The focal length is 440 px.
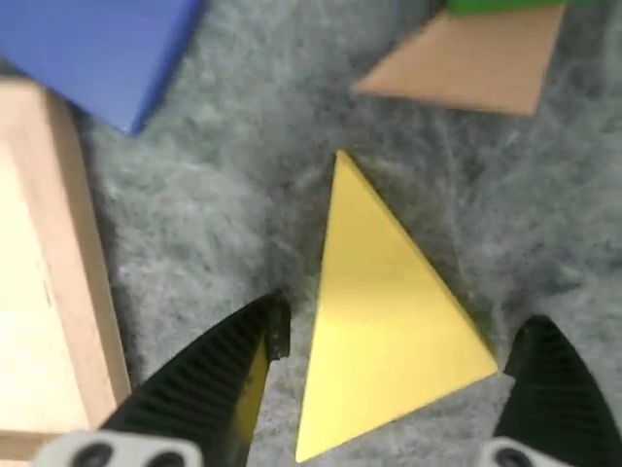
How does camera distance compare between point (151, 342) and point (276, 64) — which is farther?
point (151, 342)

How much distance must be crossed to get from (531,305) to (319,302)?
5.6cm

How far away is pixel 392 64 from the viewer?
82 millimetres

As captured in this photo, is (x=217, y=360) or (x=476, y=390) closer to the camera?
(x=217, y=360)

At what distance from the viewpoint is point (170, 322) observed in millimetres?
122

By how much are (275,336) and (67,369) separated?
0.219 feet

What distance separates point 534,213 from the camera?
4.11 inches

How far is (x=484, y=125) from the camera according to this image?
0.095 m

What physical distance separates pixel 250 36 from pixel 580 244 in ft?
0.298

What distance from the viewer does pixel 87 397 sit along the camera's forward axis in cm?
12.1

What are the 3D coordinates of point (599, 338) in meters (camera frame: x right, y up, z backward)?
(0.076, -0.029, -0.121)

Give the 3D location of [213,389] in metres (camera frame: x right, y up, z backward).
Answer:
(-0.021, -0.031, -0.087)

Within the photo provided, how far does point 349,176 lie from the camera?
97mm

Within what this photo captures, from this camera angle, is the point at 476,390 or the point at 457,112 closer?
the point at 457,112

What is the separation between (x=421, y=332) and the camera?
0.367ft

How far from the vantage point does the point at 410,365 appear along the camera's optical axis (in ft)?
0.382

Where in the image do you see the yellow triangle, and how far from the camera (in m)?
(384, 311), 0.110 m

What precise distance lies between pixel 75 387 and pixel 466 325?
0.376ft
